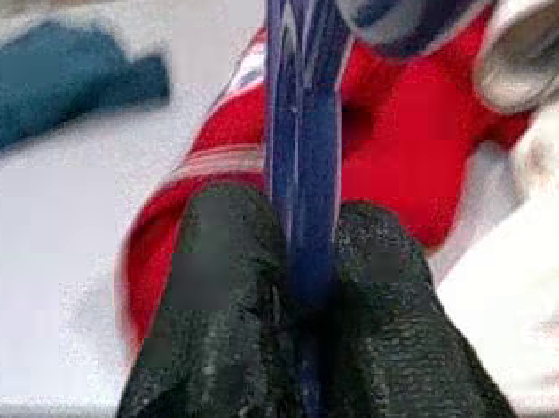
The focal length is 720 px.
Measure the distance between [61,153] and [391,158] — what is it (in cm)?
24.5

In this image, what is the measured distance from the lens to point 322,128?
73 millimetres

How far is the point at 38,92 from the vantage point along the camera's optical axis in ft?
1.639

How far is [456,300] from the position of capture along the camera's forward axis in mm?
238

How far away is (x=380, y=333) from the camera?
0.217 feet

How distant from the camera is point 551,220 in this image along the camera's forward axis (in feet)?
0.807

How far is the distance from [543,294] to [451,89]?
0.161 metres

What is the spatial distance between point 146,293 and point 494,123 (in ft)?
0.612

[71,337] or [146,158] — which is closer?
[71,337]

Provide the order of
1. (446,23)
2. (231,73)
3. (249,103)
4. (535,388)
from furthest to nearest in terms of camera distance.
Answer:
(231,73)
(249,103)
(535,388)
(446,23)

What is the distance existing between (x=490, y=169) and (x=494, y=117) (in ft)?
0.112

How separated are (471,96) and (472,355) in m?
0.311

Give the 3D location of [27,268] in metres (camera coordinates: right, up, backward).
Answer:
(-0.124, -0.029, -0.350)

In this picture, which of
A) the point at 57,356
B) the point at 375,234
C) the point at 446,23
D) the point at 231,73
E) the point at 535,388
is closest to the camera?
the point at 446,23

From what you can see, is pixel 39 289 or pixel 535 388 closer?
pixel 535 388

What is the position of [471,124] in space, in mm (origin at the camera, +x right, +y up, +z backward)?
(92, 41, -351)

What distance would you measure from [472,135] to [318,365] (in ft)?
0.964

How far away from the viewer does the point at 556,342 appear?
0.724 ft

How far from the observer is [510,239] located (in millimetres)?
246

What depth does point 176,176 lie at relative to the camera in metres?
0.317

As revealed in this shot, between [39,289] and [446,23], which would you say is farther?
[39,289]

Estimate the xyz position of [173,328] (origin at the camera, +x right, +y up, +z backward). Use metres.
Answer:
(-0.010, -0.011, -0.065)

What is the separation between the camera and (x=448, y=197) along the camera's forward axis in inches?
11.93
